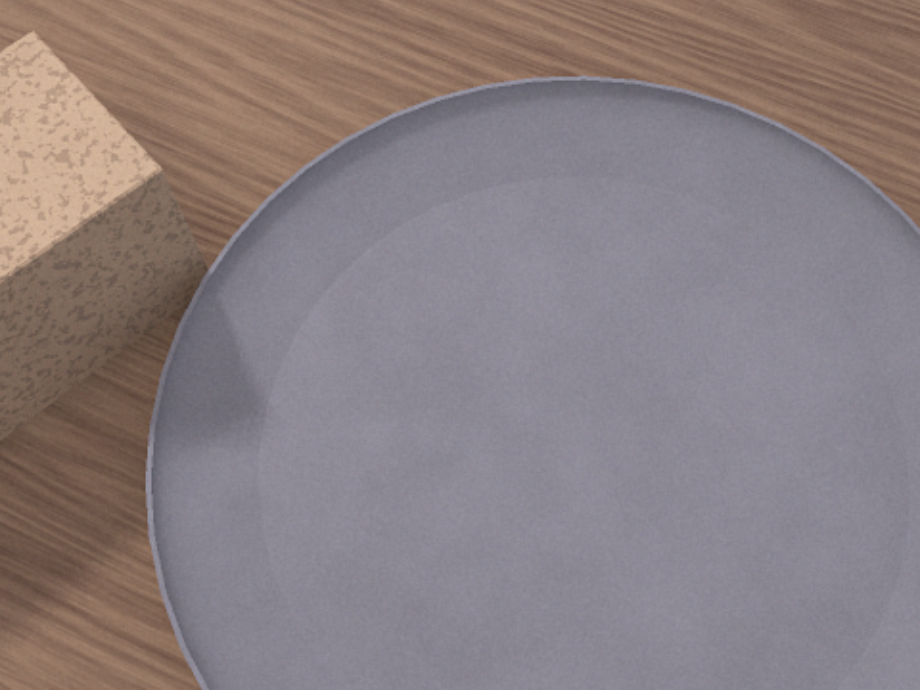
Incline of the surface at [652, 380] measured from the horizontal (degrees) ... 0
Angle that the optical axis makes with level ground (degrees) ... 65
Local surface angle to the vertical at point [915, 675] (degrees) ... 67
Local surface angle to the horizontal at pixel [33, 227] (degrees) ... 0
